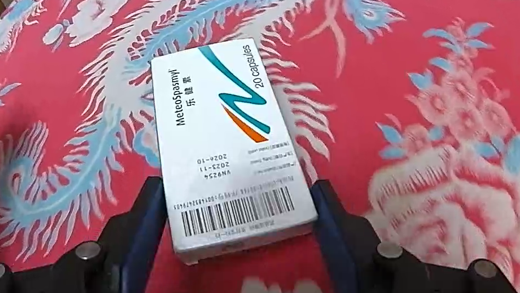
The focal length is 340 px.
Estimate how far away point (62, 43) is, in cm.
25.2
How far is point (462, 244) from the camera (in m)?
0.11
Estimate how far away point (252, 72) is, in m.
0.14
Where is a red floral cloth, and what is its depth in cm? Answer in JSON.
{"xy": [434, 89], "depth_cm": 16.0}
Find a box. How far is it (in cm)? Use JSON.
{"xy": [236, 190], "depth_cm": 11.0}
